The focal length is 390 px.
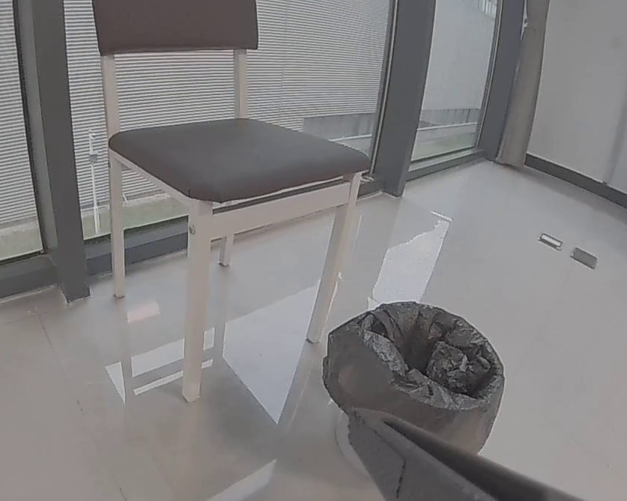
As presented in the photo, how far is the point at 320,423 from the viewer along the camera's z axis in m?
0.735

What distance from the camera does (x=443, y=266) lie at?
1387mm

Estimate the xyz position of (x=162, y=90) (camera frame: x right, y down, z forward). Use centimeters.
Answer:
(-37.7, -43.1, 92.7)

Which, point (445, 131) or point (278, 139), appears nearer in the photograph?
point (278, 139)

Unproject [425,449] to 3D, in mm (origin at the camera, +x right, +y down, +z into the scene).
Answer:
(27, 43, 86)

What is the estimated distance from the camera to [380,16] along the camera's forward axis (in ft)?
5.076

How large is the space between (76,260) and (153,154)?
16.49 inches

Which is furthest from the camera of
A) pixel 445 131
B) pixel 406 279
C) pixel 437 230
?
pixel 445 131

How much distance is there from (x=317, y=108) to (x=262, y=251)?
60.9cm

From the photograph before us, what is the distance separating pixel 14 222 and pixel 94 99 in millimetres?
382

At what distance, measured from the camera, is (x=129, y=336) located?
789 mm

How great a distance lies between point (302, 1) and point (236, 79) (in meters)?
0.545

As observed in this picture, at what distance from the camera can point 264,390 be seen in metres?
0.770

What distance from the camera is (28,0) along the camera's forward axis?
490mm

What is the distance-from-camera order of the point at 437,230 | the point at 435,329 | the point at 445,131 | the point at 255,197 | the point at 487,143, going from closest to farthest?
the point at 255,197, the point at 435,329, the point at 437,230, the point at 445,131, the point at 487,143

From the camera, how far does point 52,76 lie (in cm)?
57.9

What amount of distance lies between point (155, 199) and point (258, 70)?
0.534m

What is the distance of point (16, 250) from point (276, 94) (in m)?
0.963

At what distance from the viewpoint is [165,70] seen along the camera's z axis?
91.0cm

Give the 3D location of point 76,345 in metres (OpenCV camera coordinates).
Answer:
(-0.493, 0.218, 0.719)

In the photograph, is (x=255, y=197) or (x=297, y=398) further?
(x=297, y=398)

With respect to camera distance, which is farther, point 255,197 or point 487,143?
point 487,143

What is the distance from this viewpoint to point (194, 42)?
730mm
